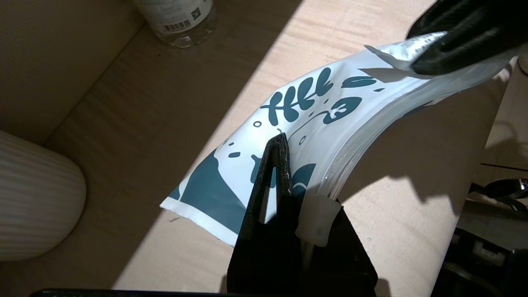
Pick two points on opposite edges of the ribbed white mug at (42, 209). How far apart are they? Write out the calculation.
Actual size ≈ 8.4 cm
Edges: (42, 147), (42, 253)
Size in the image = 253 − 147 = 106 px
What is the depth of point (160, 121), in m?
0.25
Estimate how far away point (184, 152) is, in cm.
24.0
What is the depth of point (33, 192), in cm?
18.7
